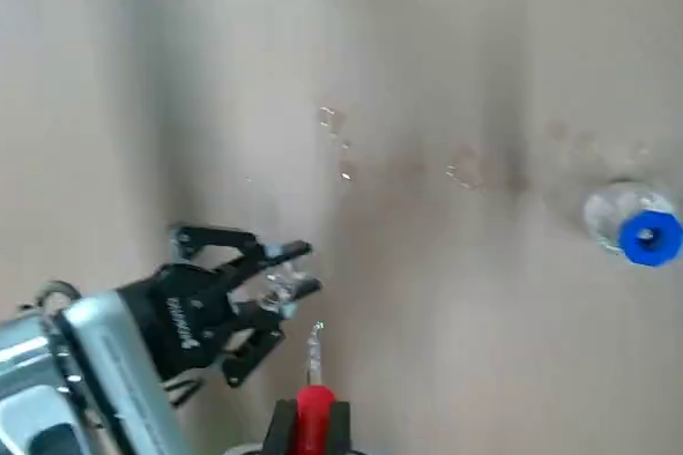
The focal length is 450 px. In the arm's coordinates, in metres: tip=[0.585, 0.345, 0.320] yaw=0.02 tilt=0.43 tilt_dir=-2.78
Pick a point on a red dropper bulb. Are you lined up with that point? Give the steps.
Red dropper bulb: at (309, 432)
Spot straight below the gripper: (459, 245)
Gap right in the image ≈ 0.004 m
Gap up in the image ≈ 0.006 m, ignoring height (the point only appears below the landing spot because of the viewpoint)
Image right, in the arm's axes = (cos(yaw), sin(yaw)) = (cos(0.02), sin(0.02)) = (1.000, 0.020)
Image up, in the arm's axes = (-sin(yaw), cos(yaw)) = (-0.020, 1.000)
Move = gap right × image right + gap up × image up = 0.004 × (1.000, 0.020) + 0.006 × (-0.020, 1.000) = (0.004, 0.006) m
New position = tip + move = (0.585, 0.345) + (0.004, 0.006) = (0.589, 0.351) m
Distance to move = √(0.004² + 0.006²) = 0.007 m
Lined up (within 0.02 m)? 0.007 < 0.02, so yes
